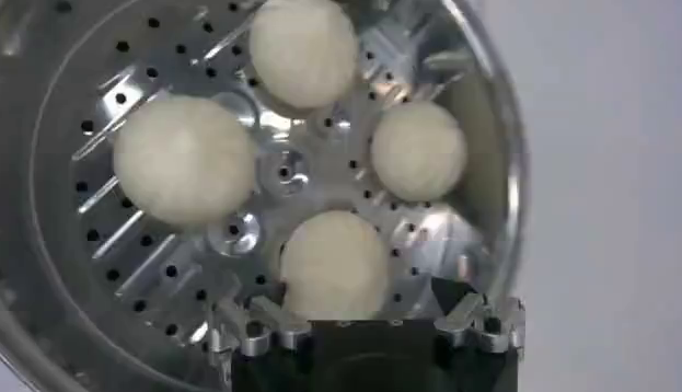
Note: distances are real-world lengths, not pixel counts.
Q: what is distance between the point at (x=287, y=116) and the point at (x=37, y=149)
Reply in plain English.
A: 14.4cm
Q: Tell me how far into the scene the point at (x=232, y=134) sits, measured from the camera. Reply in plain English.
A: The depth is 19.4cm.
Q: I need to know which is nearer the camera, the point at (x=358, y=16) or the point at (x=173, y=154). Reply in plain English.
A: The point at (x=173, y=154), I think.
Q: Looking at this photo, what's the depth of the point at (x=37, y=149)? Reply in plain English.
A: I'd say 19.3cm.
Q: Tell me the distance between the camera and the point at (x=523, y=180). Reply in plain English.
A: I'd say 23.1cm.
